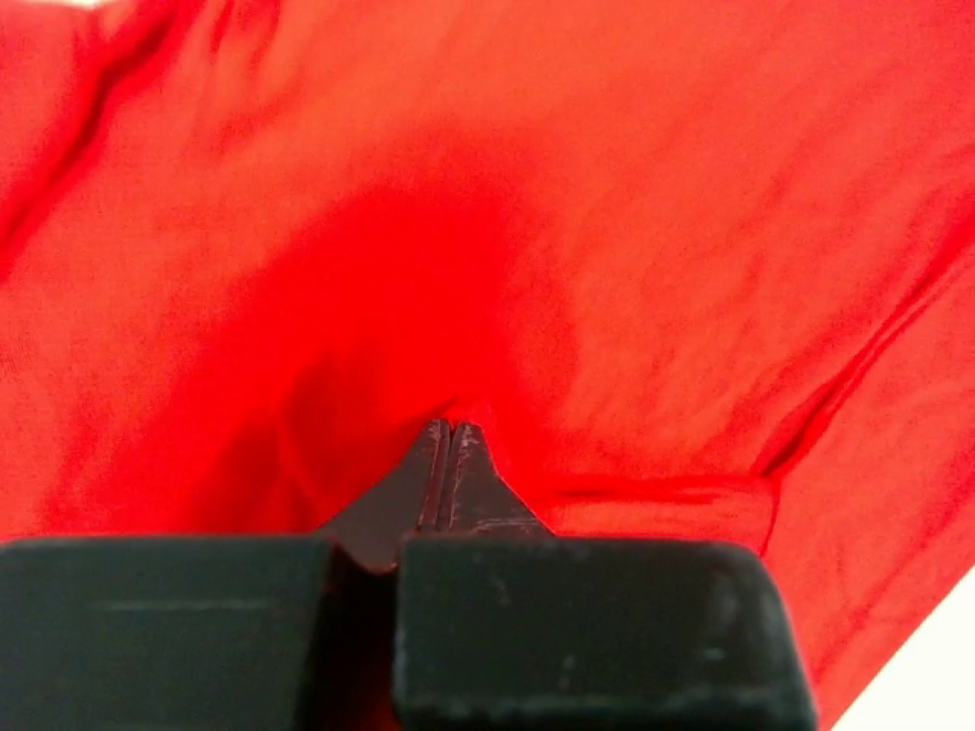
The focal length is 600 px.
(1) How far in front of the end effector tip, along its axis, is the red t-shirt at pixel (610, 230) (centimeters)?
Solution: 6.4 centimeters
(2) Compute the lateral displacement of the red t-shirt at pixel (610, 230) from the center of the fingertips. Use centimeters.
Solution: Right: 4.5 centimeters
